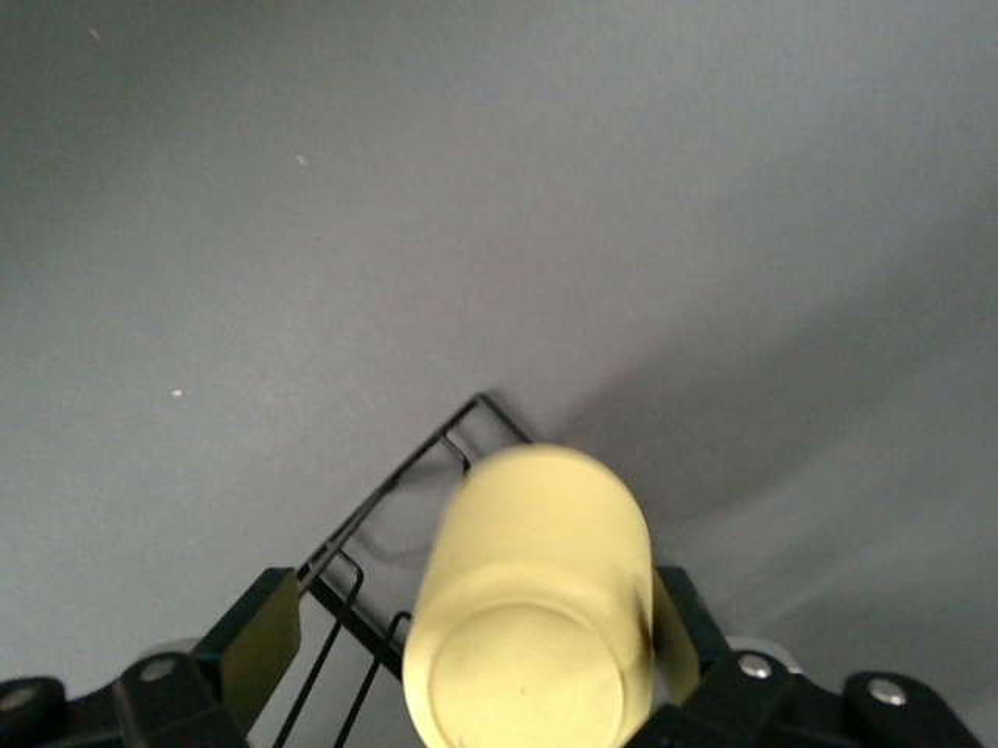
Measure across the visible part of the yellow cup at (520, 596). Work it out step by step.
Actual size ≈ 5.6 cm
Endpoints: (420, 596), (651, 596)
Size in the image = 651 − 420 = 231 px
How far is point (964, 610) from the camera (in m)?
0.278
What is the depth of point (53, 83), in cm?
28.0
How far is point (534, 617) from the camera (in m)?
0.133
